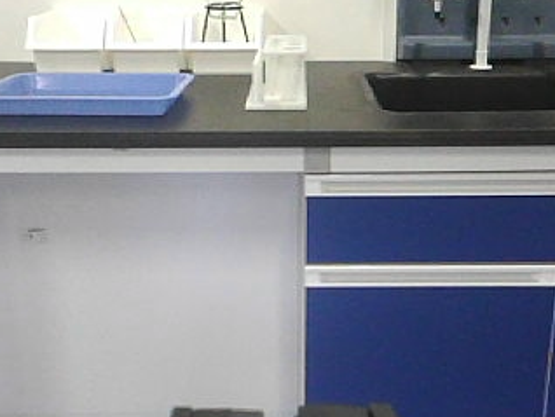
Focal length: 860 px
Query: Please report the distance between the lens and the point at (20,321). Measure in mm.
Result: 1767 millimetres
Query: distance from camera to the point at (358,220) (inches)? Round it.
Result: 52 inches
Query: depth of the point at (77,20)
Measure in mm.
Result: 1964 millimetres
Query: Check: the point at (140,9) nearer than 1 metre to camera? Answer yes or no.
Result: No
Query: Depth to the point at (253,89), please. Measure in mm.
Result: 1445 millimetres
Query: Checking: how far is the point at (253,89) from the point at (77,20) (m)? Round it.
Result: 0.70 metres
